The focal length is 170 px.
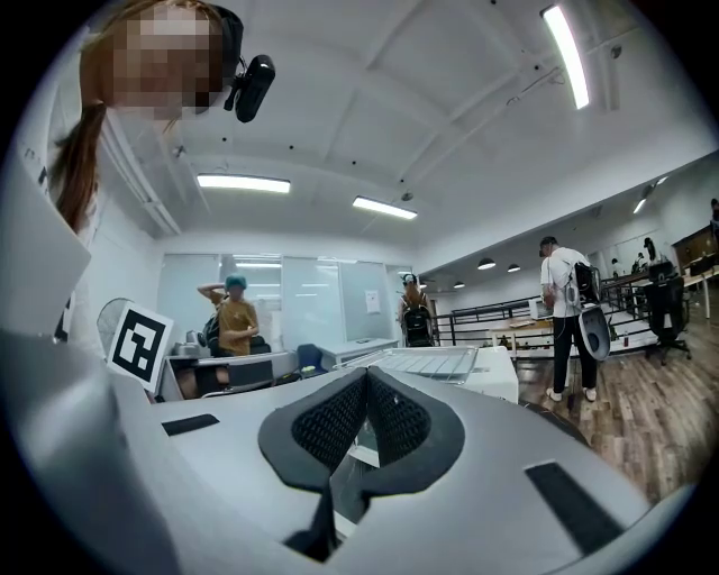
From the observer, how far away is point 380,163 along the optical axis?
8.778ft

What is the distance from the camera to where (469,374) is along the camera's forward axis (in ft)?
0.922

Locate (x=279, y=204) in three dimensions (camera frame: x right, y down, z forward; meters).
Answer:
(-1.794, -1.665, 3.033)

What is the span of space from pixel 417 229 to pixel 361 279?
2.017 meters

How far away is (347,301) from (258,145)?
10.267 ft

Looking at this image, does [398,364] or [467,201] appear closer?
[398,364]

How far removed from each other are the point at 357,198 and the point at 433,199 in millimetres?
2064

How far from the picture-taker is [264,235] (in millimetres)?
2882

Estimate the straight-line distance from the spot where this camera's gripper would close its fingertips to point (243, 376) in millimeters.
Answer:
94

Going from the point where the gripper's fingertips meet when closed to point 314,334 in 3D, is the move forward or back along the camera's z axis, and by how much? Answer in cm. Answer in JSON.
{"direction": "forward", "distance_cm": 278.1}

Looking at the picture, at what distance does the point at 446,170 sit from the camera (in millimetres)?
2642

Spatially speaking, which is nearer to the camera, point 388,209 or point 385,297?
point 388,209

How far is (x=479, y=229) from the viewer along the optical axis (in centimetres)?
286.4

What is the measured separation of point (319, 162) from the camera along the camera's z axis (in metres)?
2.430

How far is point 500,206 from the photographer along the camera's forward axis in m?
2.443

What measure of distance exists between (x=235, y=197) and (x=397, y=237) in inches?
145.89

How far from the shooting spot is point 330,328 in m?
3.046

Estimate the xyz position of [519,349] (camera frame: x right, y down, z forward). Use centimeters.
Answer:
(259.7, 108.1, 221.4)

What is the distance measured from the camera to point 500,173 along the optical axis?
89.50 inches

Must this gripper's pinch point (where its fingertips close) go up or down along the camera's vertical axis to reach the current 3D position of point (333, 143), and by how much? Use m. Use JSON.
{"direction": "up", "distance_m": 2.309}

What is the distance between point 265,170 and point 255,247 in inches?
54.07

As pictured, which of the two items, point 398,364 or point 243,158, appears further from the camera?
point 243,158

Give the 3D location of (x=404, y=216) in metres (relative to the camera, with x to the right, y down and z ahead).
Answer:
(0.693, -1.297, 2.949)

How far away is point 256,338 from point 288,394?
287.7 centimetres

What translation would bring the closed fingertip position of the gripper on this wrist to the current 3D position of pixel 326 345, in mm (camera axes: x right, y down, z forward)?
(-704, 970, 2707)

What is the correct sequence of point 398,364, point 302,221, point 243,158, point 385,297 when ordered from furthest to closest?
point 385,297 → point 302,221 → point 243,158 → point 398,364

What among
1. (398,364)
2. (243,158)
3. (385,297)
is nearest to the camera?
(398,364)
